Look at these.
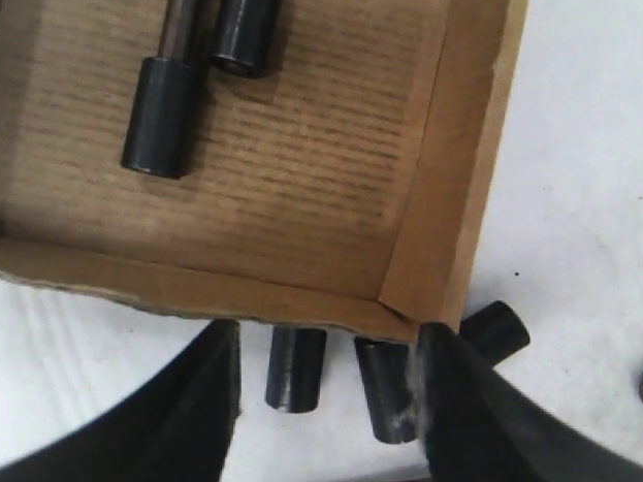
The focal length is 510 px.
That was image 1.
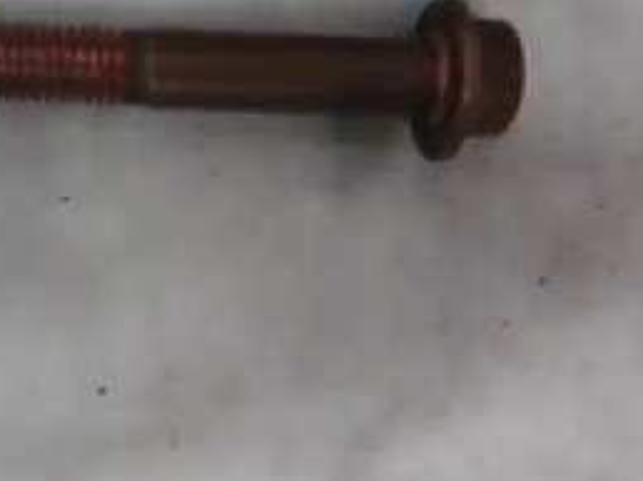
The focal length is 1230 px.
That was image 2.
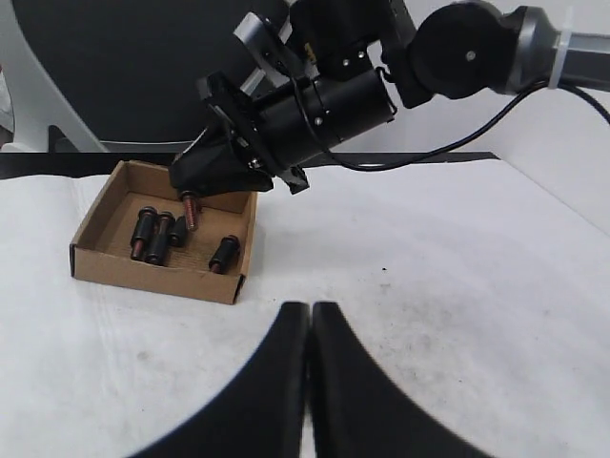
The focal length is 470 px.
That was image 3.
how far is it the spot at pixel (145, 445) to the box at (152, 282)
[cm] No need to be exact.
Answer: 14 cm
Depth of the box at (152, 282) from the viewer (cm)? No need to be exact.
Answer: 43 cm
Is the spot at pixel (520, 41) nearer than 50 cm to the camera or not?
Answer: Yes
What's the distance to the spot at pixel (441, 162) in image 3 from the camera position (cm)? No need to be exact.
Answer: 86 cm
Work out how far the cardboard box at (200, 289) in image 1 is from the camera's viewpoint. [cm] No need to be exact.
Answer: 15 cm
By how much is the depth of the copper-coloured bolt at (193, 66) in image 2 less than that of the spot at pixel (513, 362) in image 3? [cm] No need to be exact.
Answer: 34 cm
